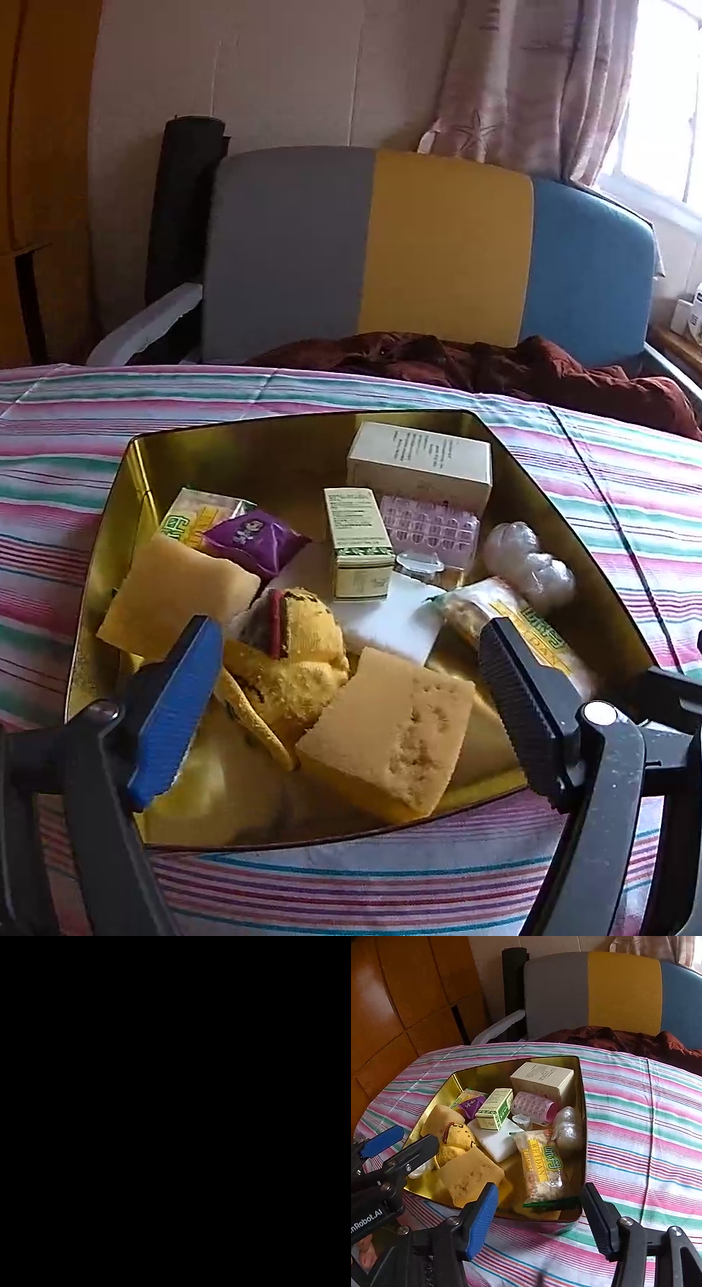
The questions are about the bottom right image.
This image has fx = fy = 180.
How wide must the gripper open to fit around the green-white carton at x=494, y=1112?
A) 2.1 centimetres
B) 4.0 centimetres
B
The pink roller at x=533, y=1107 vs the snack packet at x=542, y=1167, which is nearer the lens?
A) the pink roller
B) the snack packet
B
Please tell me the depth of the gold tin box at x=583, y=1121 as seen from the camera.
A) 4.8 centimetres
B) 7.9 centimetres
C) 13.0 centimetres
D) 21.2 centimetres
D
